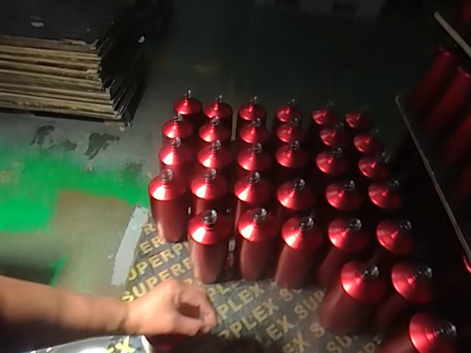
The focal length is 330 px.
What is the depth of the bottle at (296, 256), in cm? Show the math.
Opposite edges: (304, 216), (294, 288)
Real size: about 15.6 cm
Apparent size = sqrt((304 - 294)^2 + (288 - 216)^2) = 73 px
Distance from the camera = focal length * real size / apparent size = 330 * 15.6 / 73 = 70.5 cm
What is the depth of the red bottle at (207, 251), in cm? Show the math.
Opposite edges: (212, 209), (203, 283)
Real size: about 15.9 cm
Apparent size = sqrt((212 - 203)^2 + (283 - 209)^2) = 75 px
Distance from the camera = focal length * real size / apparent size = 330 * 15.9 / 75 = 70.0 cm
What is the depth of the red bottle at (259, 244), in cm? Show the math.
Opposite edges: (257, 208), (257, 280)
Real size: about 15.6 cm
Apparent size = 280 - 208 = 72 px
Distance from the camera = focal length * real size / apparent size = 330 * 15.6 / 72 = 71.5 cm
